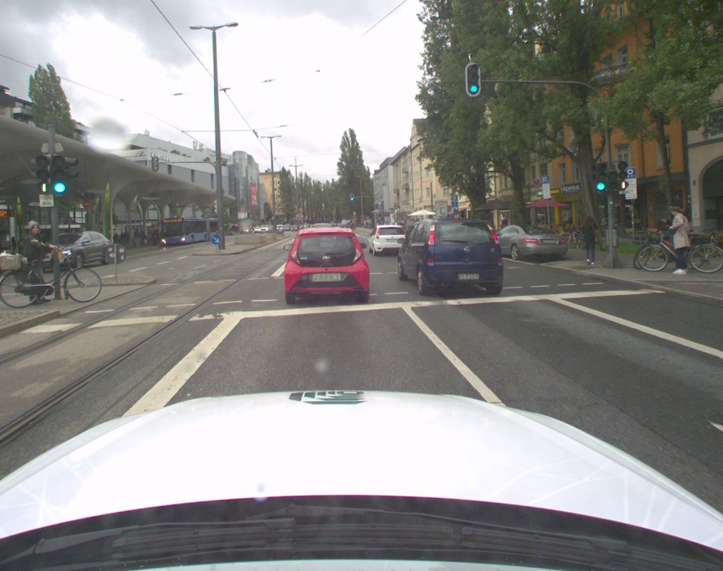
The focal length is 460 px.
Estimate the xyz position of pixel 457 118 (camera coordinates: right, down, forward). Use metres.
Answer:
(6.49, -11.30, 30.68)

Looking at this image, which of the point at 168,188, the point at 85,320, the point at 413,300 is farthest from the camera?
the point at 168,188

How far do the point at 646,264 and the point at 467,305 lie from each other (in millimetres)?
7752

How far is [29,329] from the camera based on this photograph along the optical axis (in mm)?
6880

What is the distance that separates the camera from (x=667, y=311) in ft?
26.7

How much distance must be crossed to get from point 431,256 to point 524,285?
3.15 metres

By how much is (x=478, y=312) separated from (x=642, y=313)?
8.33 feet

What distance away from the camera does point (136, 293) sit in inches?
419

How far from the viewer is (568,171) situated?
1536 inches

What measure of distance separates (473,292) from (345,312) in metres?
3.05

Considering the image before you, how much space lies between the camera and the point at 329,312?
25.9ft

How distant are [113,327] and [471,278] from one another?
637cm

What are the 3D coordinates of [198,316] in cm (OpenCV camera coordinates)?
(-276, 50, 761)

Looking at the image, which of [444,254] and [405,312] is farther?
[444,254]

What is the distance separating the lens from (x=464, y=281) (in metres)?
9.09

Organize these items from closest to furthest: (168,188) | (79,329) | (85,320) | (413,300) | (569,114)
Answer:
(79,329) < (85,320) < (413,300) < (569,114) < (168,188)

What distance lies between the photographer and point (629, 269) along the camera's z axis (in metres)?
13.7

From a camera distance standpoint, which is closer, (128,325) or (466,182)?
(128,325)

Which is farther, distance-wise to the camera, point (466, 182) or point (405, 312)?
point (466, 182)

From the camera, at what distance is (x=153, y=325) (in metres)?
6.92

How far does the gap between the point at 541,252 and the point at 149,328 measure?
14.7 meters

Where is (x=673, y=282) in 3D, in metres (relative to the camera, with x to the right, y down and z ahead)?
(7.04, -0.14, 11.24)

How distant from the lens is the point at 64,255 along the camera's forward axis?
29.5 feet
